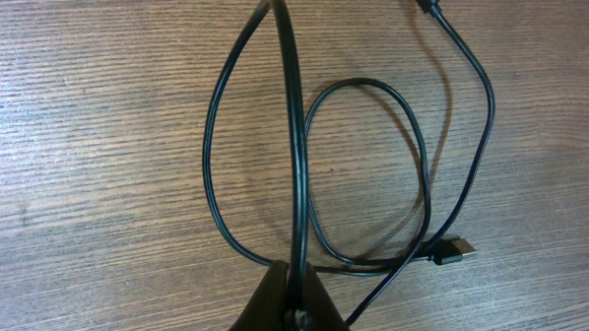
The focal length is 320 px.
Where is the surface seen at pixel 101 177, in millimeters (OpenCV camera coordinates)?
(-95, 6, 157)

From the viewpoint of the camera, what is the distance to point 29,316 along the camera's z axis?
157 millimetres

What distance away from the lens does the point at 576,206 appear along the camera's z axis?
0.228 m

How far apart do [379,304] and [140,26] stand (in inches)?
8.16

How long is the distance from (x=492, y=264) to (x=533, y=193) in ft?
0.185

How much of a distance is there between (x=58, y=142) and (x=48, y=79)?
0.029 metres

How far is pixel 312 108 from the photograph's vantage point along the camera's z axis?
0.174 m

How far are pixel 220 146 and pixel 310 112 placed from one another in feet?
0.170

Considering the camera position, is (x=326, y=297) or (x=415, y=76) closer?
(x=326, y=297)

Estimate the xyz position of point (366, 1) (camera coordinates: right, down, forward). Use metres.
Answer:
(0.040, -0.091, 0.176)

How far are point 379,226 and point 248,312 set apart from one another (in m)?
0.145

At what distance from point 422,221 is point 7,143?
22.5cm

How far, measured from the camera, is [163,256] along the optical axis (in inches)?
6.62

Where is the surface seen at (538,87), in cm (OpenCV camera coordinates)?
(16.1, -5.2, 20.8)

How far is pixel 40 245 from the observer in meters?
0.155

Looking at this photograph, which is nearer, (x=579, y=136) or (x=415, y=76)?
(x=415, y=76)

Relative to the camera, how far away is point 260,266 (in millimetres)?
181

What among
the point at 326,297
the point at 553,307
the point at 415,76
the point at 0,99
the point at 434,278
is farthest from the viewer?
the point at 553,307

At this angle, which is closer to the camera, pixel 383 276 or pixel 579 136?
pixel 383 276

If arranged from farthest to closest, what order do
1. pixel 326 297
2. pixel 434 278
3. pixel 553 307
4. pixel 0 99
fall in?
pixel 553 307
pixel 434 278
pixel 0 99
pixel 326 297

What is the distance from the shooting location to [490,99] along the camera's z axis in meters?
0.197

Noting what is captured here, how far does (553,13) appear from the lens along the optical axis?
8.01 inches

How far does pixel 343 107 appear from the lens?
180mm
